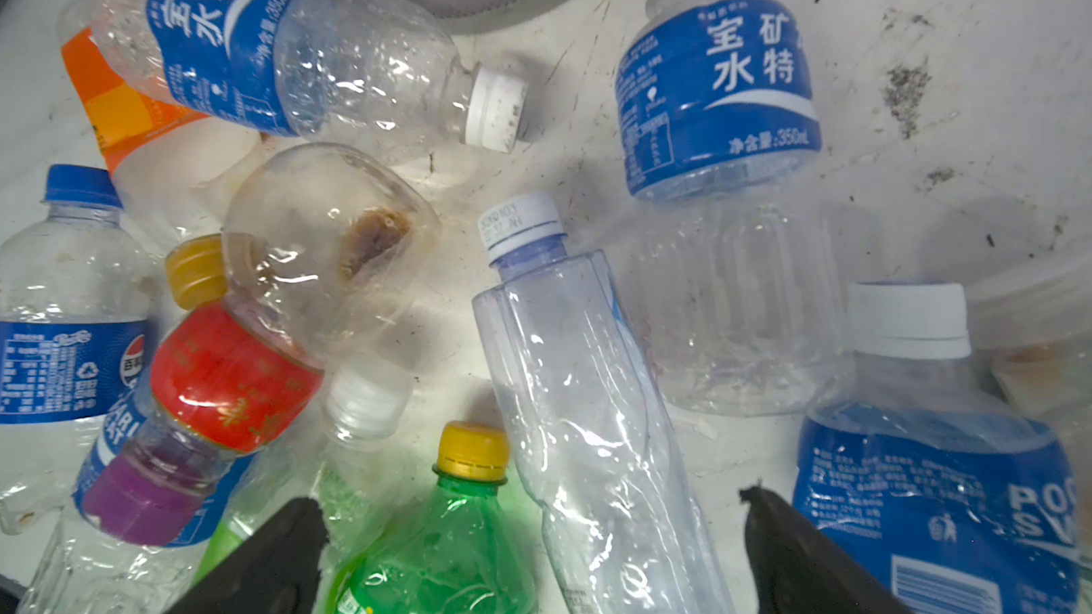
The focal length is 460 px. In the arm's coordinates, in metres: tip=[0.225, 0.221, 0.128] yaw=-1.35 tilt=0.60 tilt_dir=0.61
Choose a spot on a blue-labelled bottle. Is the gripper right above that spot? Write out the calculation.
Blue-labelled bottle: at (600, 465)
Where the gripper would land: (569, 429)
Error right in the picture: about 0.010 m
Error up in the picture: about -0.011 m
Picture right, in the arm's axes = (cos(yaw), sin(yaw)) = (cos(-1.35), sin(-1.35)) = (0.219, -0.976)
Picture up, in the arm's axes = (-sin(yaw), cos(yaw)) = (0.976, 0.219)
Move = error right * picture right + error up * picture up = 0.010 * (0.219, -0.976) + (-0.011) * (0.976, 0.219) = (-0.009, -0.012) m
Goal = tip + move = (0.225, 0.221) + (-0.009, -0.012) = (0.216, 0.209) m
Length of the move = sqrt((-0.009)^2 + (-0.012)^2) = 0.015 m
Lined up (within 0.02 m)? 0.015 < 0.02, so yes
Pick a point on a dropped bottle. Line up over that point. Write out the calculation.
Dropped bottle: at (252, 42)
Where the gripper would land: (569, 429)
Error right in the picture: about -0.108 m
Error up in the picture: about 0.127 m
Picture right, in the arm's axes = (cos(yaw), sin(yaw)) = (cos(-1.35), sin(-1.35)) = (0.219, -0.976)
Picture up, in the arm's axes = (-sin(yaw), cos(yaw)) = (0.976, 0.219)
Move = error right * picture right + error up * picture up = -0.108 * (0.219, -0.976) + 0.127 * (0.976, 0.219) = (0.100, 0.133) m
Goal = tip + move = (0.225, 0.221) + (0.100, 0.133) = (0.325, 0.354) m
Length of the move = sqrt(0.100^2 + 0.133^2) = 0.166 m
Lined up before moving (within 0.02 m)? 0.166 >= 0.02, so no
